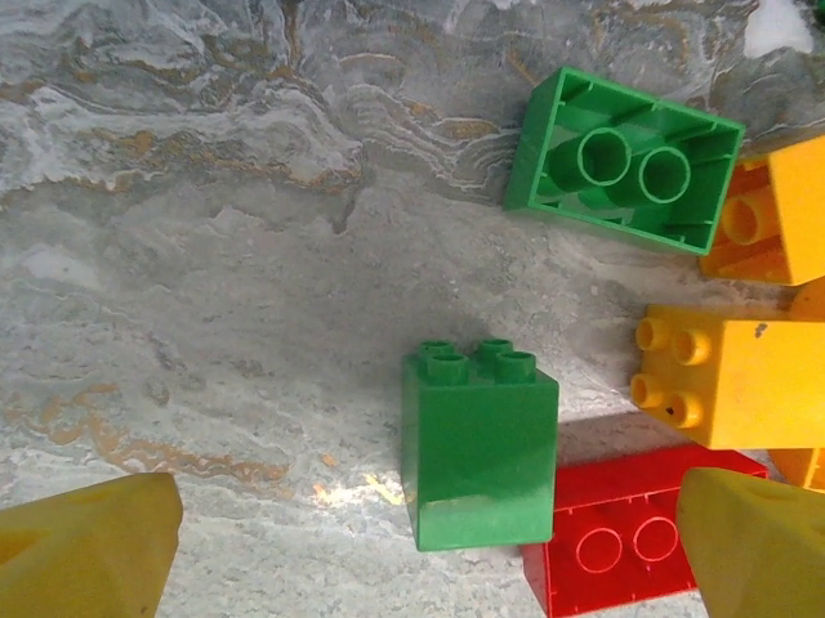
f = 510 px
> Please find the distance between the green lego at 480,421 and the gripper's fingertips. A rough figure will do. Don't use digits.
two centimetres
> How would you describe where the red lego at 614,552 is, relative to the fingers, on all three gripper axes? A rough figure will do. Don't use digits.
five centimetres right, four centimetres down, two centimetres forward
